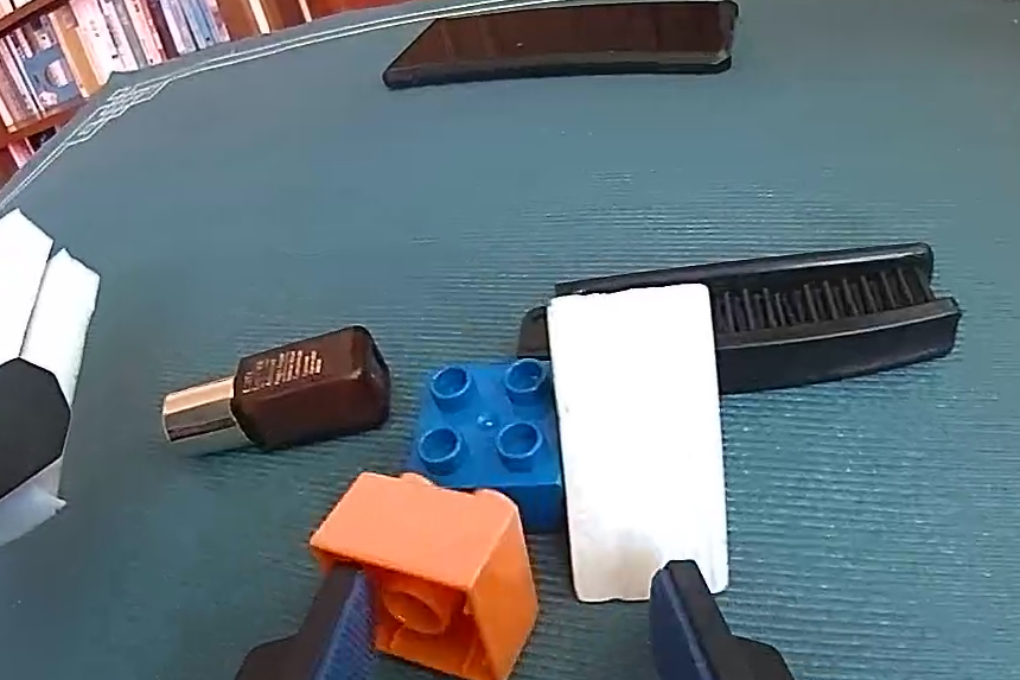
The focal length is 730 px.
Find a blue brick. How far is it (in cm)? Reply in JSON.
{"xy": [490, 438], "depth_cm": 14.2}
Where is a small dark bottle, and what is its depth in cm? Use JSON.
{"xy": [294, 391], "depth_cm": 16.5}
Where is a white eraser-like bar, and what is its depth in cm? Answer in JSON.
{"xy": [644, 432], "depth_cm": 12.8}
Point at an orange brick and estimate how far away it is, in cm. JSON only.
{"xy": [442, 580], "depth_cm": 10.6}
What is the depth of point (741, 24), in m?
0.300
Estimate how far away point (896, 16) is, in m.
0.284
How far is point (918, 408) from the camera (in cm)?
14.1
